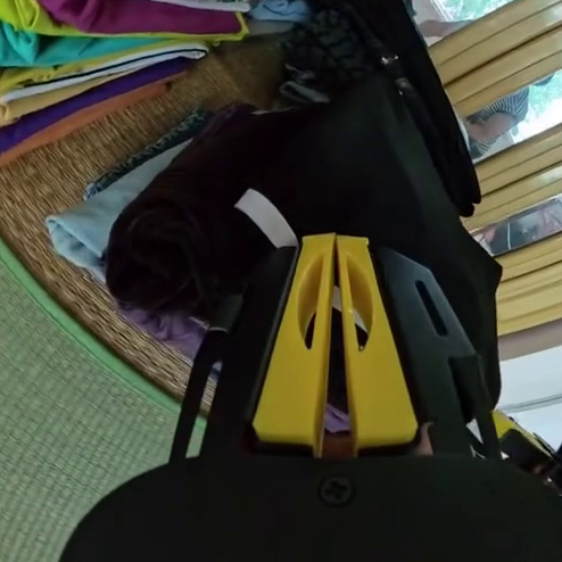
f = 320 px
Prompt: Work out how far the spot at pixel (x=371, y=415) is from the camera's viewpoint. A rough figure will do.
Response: ~7 cm

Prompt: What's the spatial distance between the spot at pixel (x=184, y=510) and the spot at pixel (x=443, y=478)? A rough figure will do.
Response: ~5 cm

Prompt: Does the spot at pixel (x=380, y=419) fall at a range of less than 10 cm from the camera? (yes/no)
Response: yes

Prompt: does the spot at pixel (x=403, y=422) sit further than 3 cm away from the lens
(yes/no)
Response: yes

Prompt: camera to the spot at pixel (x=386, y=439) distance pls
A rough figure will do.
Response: ~6 cm

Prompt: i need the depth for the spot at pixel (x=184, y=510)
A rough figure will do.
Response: ~5 cm

